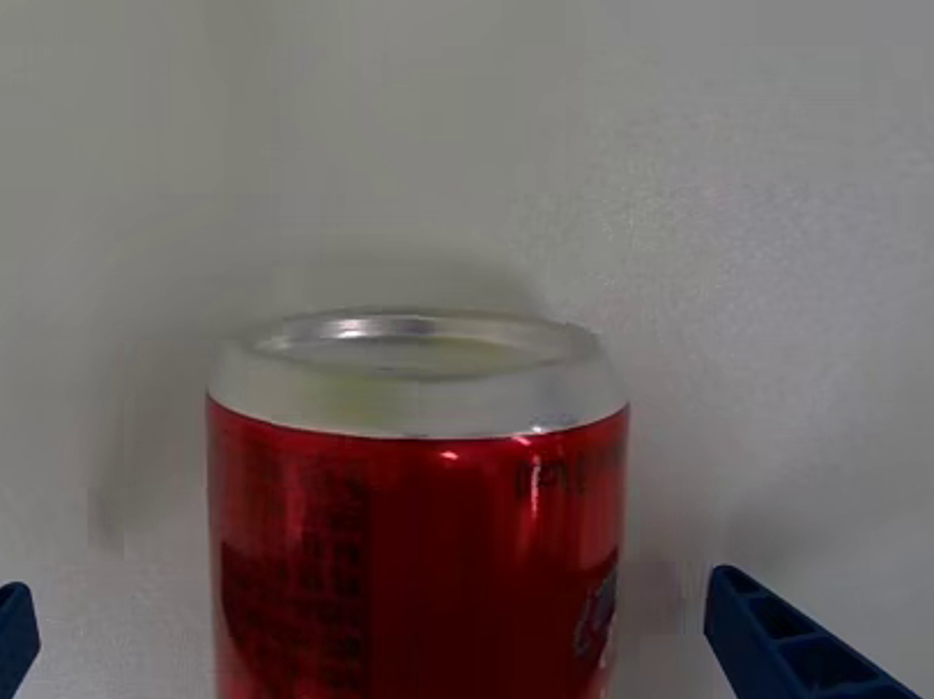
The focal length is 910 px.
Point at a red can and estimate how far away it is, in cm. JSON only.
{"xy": [417, 688], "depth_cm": 9.7}
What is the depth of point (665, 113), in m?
0.130
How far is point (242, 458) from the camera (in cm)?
10.1
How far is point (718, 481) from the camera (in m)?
0.139
